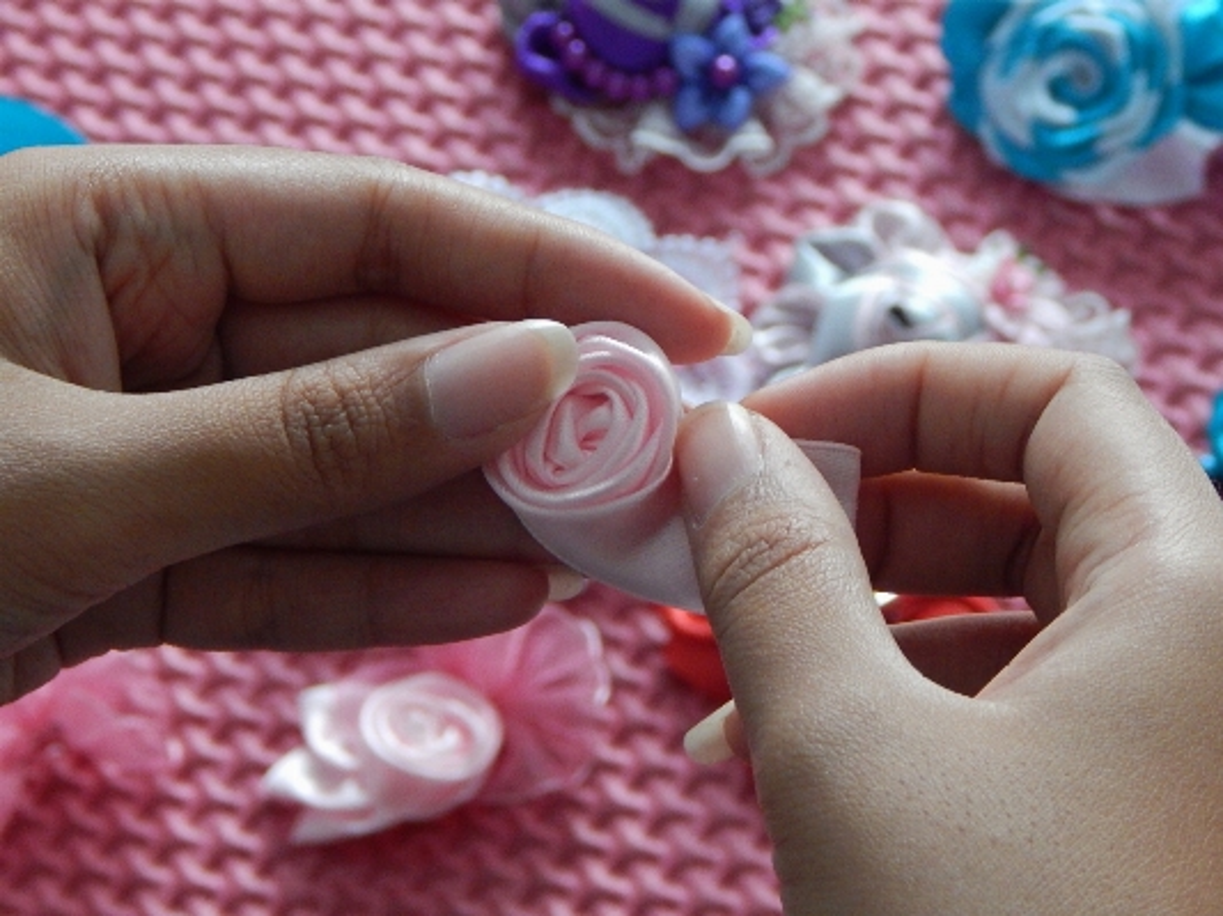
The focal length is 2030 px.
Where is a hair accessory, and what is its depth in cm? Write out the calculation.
Location: (921, 297)
Edge pixels: (756, 311), (1127, 315)
Size in pixels = √((1127 − 756)² + (315 − 311)²) = 371 px
Real size ≈ 7.2 cm
Depth = focal length × real size / size in pixels = 2030 × 7.2 / 371 = 39.4 cm
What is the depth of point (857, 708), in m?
0.242
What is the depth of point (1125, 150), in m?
0.405
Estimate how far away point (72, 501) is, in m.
0.266
